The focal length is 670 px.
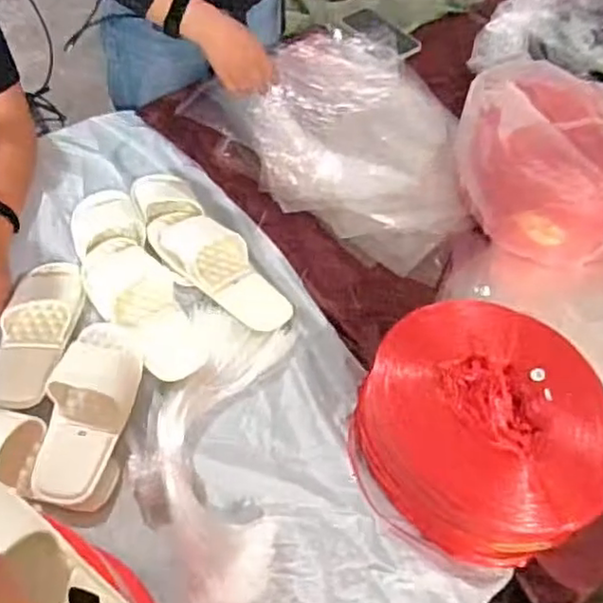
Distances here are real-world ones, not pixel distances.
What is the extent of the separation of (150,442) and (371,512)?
27.6 cm

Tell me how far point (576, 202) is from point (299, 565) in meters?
0.613

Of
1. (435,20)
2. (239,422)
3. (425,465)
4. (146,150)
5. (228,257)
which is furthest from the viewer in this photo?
(435,20)

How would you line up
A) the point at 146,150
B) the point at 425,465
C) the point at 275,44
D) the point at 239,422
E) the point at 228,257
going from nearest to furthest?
the point at 425,465
the point at 239,422
the point at 228,257
the point at 146,150
the point at 275,44

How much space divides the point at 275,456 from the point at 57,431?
26.7 cm

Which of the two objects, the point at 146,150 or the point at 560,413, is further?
the point at 146,150

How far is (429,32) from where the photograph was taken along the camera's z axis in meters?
1.382

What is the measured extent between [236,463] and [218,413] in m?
0.068

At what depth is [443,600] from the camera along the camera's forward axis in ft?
2.447

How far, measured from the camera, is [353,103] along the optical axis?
1.142 m

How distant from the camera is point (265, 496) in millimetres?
790

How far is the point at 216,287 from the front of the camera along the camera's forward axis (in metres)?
0.933

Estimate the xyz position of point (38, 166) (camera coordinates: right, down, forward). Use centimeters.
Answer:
(-44.1, -22.6, 108.2)

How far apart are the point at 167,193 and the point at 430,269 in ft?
1.369

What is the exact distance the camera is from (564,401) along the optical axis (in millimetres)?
767

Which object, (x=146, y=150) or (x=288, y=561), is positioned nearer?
(x=288, y=561)

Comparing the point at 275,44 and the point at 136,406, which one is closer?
the point at 136,406

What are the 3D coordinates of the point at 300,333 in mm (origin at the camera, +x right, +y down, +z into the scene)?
(-3, 44, 922)

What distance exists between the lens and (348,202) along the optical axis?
1.017 meters

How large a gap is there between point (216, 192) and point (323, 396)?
0.360 m

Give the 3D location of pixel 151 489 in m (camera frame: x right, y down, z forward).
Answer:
(-0.173, 0.216, 0.750)

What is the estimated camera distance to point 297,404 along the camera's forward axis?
862mm

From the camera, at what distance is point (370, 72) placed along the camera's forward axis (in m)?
1.203
